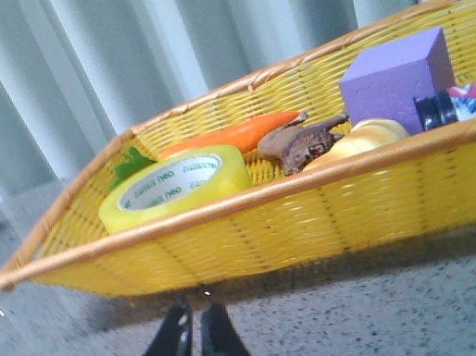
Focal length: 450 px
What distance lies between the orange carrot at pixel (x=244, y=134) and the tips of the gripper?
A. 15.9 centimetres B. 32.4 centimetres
B. 32.4 centimetres
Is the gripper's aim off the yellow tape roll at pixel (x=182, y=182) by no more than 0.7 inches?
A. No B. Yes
A. No
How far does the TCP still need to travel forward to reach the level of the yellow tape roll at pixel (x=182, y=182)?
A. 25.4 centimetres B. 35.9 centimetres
A. 25.4 centimetres
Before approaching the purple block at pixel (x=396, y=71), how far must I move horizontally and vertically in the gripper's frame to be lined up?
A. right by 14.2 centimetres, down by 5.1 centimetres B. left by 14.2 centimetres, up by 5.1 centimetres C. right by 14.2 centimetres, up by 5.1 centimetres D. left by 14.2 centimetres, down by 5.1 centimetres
C. right by 14.2 centimetres, up by 5.1 centimetres
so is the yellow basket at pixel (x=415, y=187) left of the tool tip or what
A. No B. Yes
A. No
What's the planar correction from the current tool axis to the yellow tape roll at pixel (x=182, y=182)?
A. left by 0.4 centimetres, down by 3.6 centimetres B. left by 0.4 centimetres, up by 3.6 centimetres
A. left by 0.4 centimetres, down by 3.6 centimetres
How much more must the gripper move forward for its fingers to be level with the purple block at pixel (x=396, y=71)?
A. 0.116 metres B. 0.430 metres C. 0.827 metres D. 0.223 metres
D. 0.223 metres
